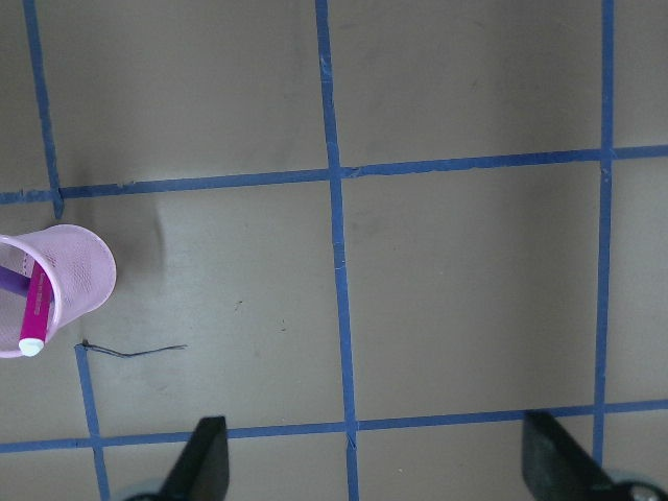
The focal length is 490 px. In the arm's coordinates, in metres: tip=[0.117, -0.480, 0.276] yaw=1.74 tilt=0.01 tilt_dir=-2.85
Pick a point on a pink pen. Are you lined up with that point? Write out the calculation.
Pink pen: pixel (33, 329)
Going straight down, the gripper lands at: (350, 282)
Offset right in the picture: about -0.225 m
Offset up in the picture: about -0.010 m
Picture right, in the arm's axes = (cos(yaw), sin(yaw)) = (cos(1.74), sin(1.74)) = (-0.168, 0.986)
Picture up, in the arm's axes = (-sin(yaw), cos(yaw)) = (-0.986, -0.168)
Move = offset right * picture right + offset up * picture up = -0.225 * (-0.168, 0.986) + (-0.010) * (-0.986, -0.168) = (0.048, -0.220) m
New position = tip + move = (0.117, -0.480) + (0.048, -0.220) = (0.165, -0.700) m
Distance to move = sqrt(0.048^2 + (-0.220)^2) = 0.225 m
Lined up (within 0.02 m)? 0.225 >= 0.02, so no
